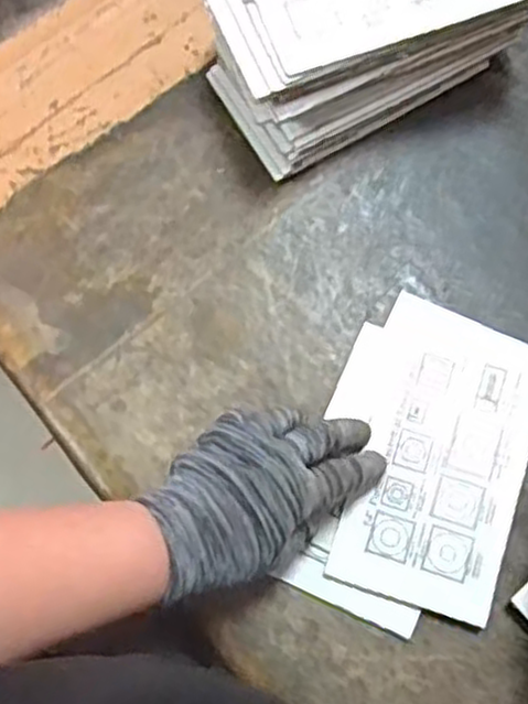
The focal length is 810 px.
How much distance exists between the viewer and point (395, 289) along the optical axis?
0.514 metres

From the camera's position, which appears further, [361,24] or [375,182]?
[375,182]

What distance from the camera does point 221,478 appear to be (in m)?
0.413

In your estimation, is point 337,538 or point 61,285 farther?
point 61,285

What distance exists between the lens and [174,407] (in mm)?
504

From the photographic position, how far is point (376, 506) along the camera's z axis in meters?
0.472

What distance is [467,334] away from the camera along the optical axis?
0.498 m

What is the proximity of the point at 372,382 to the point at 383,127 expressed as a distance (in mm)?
174

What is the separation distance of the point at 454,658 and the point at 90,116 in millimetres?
417

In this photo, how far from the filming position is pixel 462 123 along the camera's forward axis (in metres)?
0.542

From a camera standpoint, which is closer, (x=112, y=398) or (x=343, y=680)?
(x=343, y=680)

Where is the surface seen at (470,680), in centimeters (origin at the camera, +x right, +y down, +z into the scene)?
(11.7, 18.6, 45.4)

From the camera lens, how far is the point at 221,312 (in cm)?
51.9

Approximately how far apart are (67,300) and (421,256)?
22.9 cm

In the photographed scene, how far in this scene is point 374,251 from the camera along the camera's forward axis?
0.522 meters

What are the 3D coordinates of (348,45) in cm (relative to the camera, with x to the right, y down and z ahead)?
(4.8, -17.2, 46.0)

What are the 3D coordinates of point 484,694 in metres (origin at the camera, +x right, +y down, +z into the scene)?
(0.124, 0.193, 0.451)

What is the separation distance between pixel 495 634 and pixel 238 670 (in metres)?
0.148

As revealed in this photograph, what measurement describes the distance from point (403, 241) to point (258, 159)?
11.1 cm

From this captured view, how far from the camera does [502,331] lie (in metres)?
0.505

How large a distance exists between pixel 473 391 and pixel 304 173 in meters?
0.179
